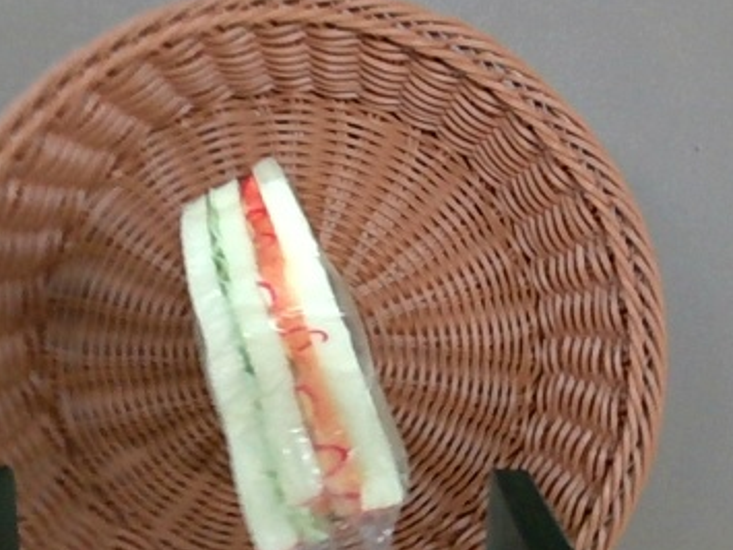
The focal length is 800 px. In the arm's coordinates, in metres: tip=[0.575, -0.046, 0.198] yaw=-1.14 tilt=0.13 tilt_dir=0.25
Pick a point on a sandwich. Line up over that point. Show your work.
Sandwich: pixel (292, 383)
Where the gripper would land: (271, 376)
Gap right in the picture ≈ 0.006 m
Gap up in the picture ≈ -0.003 m
Picture right, in the arm's axes = (cos(yaw), sin(yaw)) = (cos(-1.14), sin(-1.14)) = (0.418, -0.909)
Picture up, in the arm's axes = (-sin(yaw), cos(yaw)) = (0.909, 0.418)
Move = gap right · picture right + gap up · picture up = 0.006 · (0.418, -0.909) + (-0.003) · (0.909, 0.418) = (0.000, -0.007) m
Goal = tip + move = (0.575, -0.046) + (0.000, -0.007) = (0.575, -0.053) m
Length of the move = √(0.000² + (-0.007)²) = 0.007 m
Lined up to begin with (within 0.02 m)? 0.007 < 0.02, so yes
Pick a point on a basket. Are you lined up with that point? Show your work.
Basket: pixel (65, 176)
Where the gripper would land: (271, 376)
Gap right in the picture ≈ -0.086 m
Gap up in the picture ≈ 0.067 m
Picture right, in the arm's axes = (cos(yaw), sin(yaw)) = (cos(-1.14), sin(-1.14)) = (0.418, -0.909)
Picture up, in the arm's axes = (-sin(yaw), cos(yaw)) = (0.909, 0.418)
Move = gap right · picture right + gap up · picture up = -0.086 · (0.418, -0.909) + 0.067 · (0.909, 0.418) = (0.025, 0.106) m
Goal = tip + move = (0.575, -0.046) + (0.025, 0.106) = (0.600, 0.060) m
Length of the move = √(0.025² + 0.106²) = 0.109 m
Lined up (within 0.02 m)? 0.109 ≥ 0.02, so no
